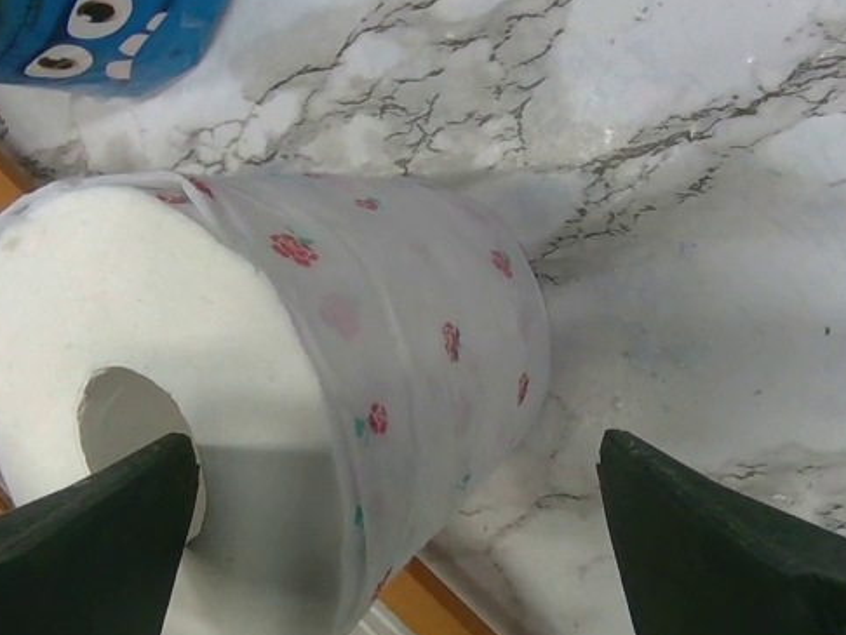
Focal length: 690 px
With y measured downward from the top of the image, whose center has the lower y number, the white flower-printed paper towel roll @ (281, 442) or the blue-wrapped roll @ (70, 6)? Format: JSON -> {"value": "the blue-wrapped roll"}
From the viewpoint of someone looking back toward the camera, is the blue-wrapped roll @ (70, 6) left of the white flower-printed paper towel roll @ (281, 442)? Format: JSON -> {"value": "no"}
To start with the leftmost of the two items in the image, which should the arm pick up, the white flower-printed paper towel roll @ (281, 442) or the blue-wrapped roll @ (70, 6)? Format: JSON -> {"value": "the blue-wrapped roll"}
If the camera faces along -z, as in OpenGL, which would have the larger z coordinate, the blue-wrapped roll @ (70, 6) or the white flower-printed paper towel roll @ (281, 442)? Format: JSON -> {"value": "the white flower-printed paper towel roll"}
When painting this scene from back to front, would the white flower-printed paper towel roll @ (281, 442) be painted after the blue-wrapped roll @ (70, 6)? Format: JSON -> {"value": "yes"}
